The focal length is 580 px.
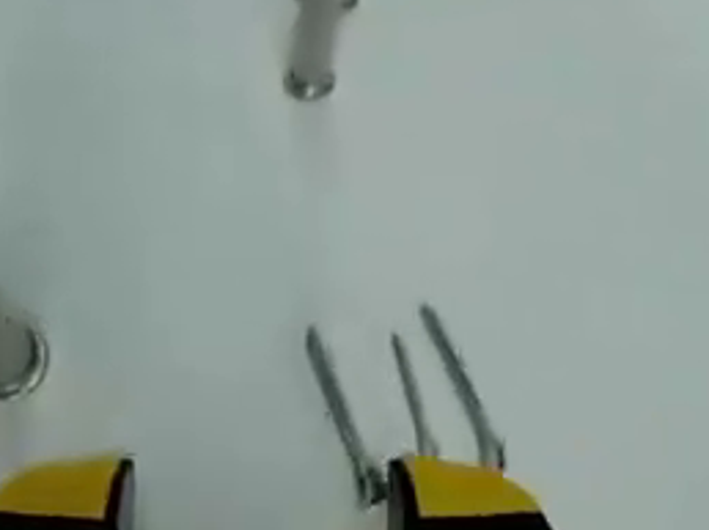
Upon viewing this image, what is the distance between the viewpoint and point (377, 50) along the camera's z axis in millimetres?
214

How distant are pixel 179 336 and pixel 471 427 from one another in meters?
0.085

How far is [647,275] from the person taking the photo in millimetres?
193

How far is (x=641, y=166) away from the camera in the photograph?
21.7 cm

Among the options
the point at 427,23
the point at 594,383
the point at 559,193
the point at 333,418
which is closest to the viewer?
the point at 333,418

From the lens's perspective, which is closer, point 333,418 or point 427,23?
point 333,418

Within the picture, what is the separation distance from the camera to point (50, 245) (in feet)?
0.507

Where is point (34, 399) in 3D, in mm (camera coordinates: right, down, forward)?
(-83, 38, 135)

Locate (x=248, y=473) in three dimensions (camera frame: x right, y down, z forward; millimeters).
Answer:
(-25, 54, 141)

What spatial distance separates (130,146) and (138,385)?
79mm

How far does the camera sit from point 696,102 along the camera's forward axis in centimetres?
24.7

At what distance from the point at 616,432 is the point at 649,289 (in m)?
0.054

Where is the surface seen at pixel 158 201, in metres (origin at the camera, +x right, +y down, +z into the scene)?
(-0.059, -0.019, 0.168)

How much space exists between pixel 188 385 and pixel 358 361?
1.83 inches

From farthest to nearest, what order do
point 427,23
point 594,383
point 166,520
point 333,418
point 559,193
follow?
point 427,23
point 559,193
point 594,383
point 333,418
point 166,520

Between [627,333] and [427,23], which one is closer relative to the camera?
[627,333]

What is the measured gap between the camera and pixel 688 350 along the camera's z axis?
0.603ft

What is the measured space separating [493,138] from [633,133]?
0.072m

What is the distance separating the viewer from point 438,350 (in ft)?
0.544

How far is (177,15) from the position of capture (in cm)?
20.4

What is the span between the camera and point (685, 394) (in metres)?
0.176

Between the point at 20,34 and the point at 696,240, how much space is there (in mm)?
281

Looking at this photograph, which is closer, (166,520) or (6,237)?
(166,520)
